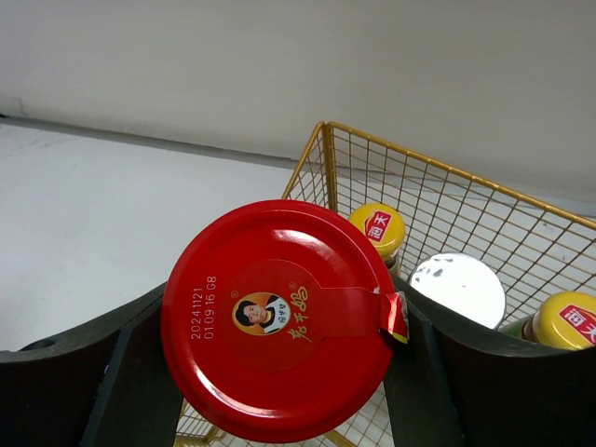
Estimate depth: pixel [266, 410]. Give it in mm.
about 89 mm
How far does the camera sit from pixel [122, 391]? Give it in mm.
about 81 mm
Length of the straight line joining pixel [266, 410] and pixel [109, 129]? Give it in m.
about 0.674 m
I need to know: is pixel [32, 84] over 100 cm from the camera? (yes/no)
no
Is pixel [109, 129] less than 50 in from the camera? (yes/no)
yes
